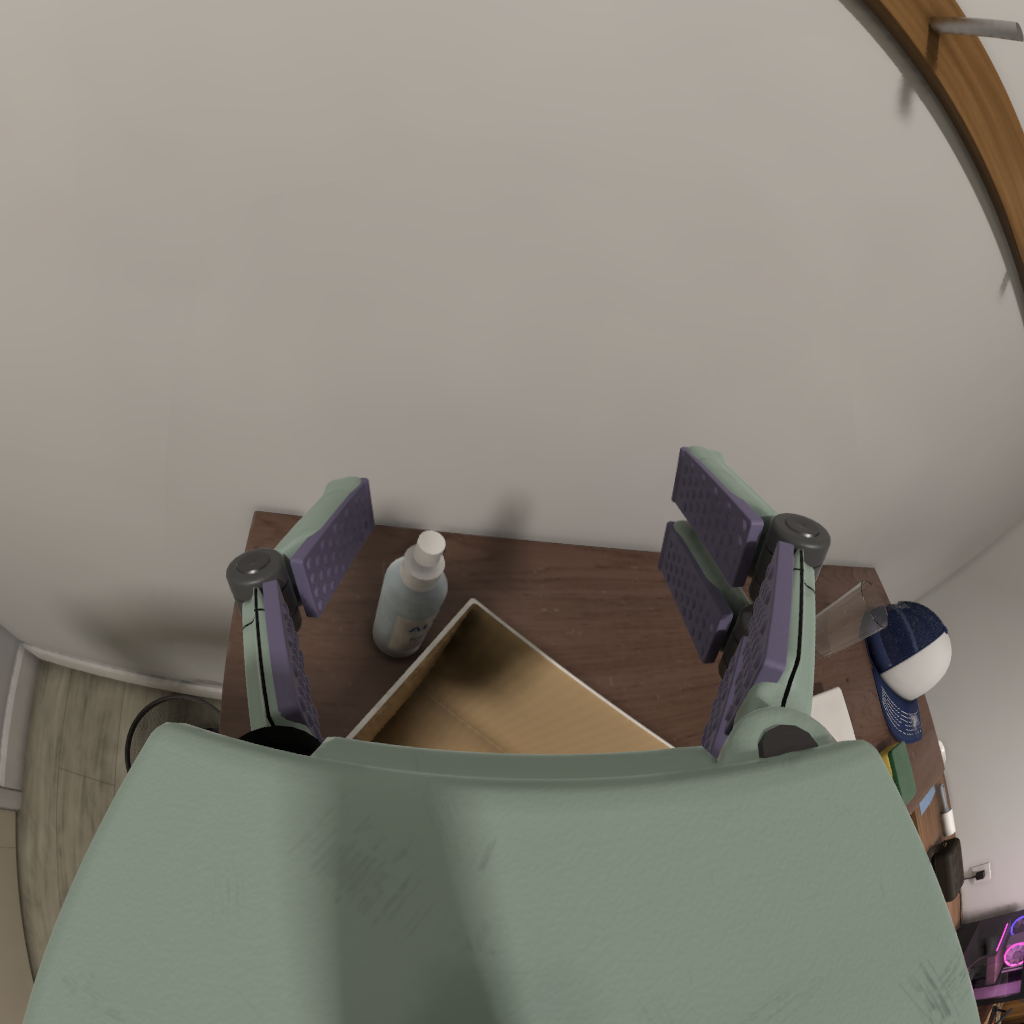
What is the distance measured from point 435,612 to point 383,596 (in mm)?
34

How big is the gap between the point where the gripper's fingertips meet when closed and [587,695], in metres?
0.111

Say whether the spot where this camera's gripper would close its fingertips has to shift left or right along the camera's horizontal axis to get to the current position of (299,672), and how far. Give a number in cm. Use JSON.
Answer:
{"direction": "left", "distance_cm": 4.3}

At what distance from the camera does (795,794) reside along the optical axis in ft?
0.097

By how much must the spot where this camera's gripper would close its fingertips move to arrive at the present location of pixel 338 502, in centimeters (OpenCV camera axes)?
(-5.1, -0.5, -1.2)

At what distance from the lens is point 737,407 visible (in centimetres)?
32.4

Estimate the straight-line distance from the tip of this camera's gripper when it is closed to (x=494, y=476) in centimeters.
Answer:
23.3

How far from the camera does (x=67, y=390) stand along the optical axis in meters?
0.205

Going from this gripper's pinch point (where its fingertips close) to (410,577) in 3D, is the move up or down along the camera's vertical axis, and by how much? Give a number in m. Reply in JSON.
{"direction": "down", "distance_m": 0.034}

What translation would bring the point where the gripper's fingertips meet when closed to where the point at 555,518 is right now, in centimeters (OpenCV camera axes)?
(3.9, 0.4, 29.1)

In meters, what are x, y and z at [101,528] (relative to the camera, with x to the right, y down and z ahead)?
(-0.446, 0.018, 0.334)

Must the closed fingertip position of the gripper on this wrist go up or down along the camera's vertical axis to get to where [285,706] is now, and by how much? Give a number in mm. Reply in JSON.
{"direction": "down", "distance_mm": 28}

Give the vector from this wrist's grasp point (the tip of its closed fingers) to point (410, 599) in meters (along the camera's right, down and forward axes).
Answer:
(-0.062, 0.049, 0.121)

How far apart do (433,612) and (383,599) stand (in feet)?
0.108

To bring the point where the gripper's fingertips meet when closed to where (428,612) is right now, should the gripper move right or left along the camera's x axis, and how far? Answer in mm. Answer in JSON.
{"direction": "left", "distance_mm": 53}

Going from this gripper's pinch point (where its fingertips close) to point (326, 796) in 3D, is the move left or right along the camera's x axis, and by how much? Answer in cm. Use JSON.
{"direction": "left", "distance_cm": 1.9}

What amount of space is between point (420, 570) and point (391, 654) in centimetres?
11.3

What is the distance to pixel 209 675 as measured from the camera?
0.751 metres

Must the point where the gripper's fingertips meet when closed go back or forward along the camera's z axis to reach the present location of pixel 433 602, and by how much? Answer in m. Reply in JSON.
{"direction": "forward", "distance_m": 0.128}

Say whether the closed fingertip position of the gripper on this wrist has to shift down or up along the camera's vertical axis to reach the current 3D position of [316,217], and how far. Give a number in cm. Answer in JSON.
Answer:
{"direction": "up", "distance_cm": 15.3}
